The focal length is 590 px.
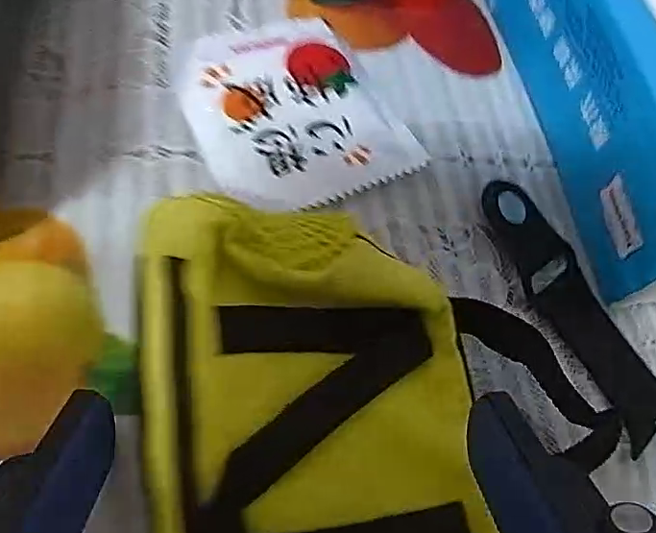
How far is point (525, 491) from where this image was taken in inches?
3.33

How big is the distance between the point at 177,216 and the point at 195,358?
3.1cm

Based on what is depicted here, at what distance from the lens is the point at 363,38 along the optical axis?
0.629ft

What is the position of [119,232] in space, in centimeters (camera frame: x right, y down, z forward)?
(-5.2, -0.8, 14.2)

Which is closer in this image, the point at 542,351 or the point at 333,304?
the point at 333,304

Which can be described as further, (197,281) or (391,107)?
(391,107)

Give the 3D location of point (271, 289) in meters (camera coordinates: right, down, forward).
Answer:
(-0.012, 0.005, 0.126)

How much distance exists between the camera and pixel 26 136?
0.14m

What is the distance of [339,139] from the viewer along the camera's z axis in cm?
17.1

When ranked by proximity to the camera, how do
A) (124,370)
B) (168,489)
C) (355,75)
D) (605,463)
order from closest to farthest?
(168,489), (124,370), (605,463), (355,75)

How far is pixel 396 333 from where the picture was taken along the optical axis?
133 mm

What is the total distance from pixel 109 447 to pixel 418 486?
0.212ft

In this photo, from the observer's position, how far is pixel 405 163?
173 millimetres

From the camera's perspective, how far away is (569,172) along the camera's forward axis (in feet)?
0.60

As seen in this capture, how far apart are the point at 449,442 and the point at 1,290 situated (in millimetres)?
111

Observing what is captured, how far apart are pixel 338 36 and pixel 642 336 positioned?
141 millimetres

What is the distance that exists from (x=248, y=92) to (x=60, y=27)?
6.7 centimetres

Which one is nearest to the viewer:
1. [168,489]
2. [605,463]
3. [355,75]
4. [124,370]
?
[168,489]

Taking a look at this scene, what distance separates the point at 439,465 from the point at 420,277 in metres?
0.04

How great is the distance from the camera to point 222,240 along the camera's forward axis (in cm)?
12.4

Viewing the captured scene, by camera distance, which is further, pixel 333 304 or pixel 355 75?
pixel 355 75

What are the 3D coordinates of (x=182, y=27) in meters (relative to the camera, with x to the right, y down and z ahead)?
(-0.046, -0.077, 0.174)

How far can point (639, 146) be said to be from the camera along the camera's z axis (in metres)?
0.15
